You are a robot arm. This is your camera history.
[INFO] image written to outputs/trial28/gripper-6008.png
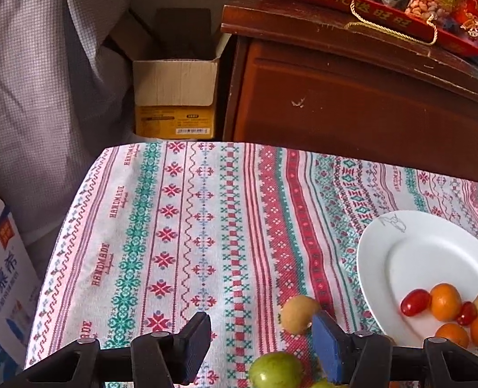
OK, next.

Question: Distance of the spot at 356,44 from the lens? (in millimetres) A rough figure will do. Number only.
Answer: 309

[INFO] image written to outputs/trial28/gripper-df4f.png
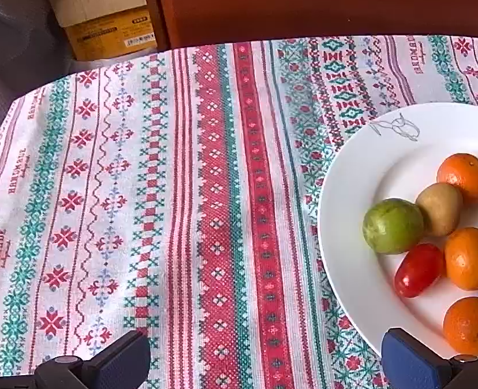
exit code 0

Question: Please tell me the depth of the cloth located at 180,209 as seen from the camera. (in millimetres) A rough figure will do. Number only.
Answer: 262

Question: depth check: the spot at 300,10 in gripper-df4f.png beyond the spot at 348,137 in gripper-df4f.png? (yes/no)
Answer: yes

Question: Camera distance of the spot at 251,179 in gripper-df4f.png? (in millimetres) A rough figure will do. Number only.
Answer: 269

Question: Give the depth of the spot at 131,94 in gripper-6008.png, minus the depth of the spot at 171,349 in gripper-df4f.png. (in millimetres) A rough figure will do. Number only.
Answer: 294

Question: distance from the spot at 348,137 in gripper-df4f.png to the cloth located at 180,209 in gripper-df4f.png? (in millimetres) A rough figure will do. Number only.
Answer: 119

